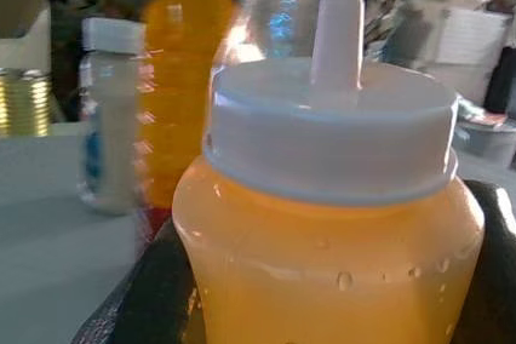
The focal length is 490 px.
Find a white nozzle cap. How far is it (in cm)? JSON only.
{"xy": [121, 36], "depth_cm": 31.5}
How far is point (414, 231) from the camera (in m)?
0.063
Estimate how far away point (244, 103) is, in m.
0.061
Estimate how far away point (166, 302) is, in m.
0.063
